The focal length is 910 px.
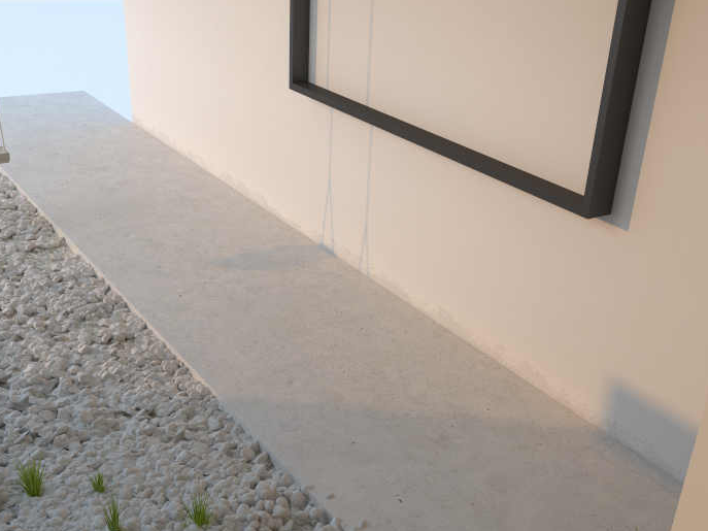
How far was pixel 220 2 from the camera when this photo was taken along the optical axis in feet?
16.8

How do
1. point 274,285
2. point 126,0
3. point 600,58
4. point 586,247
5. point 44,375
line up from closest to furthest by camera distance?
point 600,58, point 586,247, point 44,375, point 274,285, point 126,0

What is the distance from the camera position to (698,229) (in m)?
2.71

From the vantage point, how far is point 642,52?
2.79 metres

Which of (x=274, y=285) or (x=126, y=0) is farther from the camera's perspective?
(x=126, y=0)

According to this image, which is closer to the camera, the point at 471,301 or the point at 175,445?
the point at 175,445

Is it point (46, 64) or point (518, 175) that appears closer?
point (518, 175)

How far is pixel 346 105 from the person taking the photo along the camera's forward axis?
404 centimetres

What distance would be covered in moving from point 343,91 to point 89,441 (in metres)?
1.98

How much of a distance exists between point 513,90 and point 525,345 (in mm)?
935

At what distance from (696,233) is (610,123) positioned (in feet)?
1.39

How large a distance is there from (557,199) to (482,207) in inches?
20.6

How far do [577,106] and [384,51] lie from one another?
1103 millimetres

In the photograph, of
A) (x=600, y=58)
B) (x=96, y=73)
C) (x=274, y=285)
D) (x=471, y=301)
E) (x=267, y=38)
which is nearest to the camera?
(x=600, y=58)

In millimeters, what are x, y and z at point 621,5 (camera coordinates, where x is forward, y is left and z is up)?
(2696, -767, 737)

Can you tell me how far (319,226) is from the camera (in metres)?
4.63

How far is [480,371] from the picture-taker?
3.52 metres

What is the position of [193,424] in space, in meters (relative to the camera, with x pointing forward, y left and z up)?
(3.14, 0.56, -0.55)

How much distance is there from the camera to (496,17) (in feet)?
10.7

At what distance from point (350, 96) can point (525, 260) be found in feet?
4.07

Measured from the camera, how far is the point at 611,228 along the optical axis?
2.99 m

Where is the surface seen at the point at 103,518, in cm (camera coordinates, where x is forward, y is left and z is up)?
(261, 74, -74)

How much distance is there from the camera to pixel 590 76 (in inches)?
116
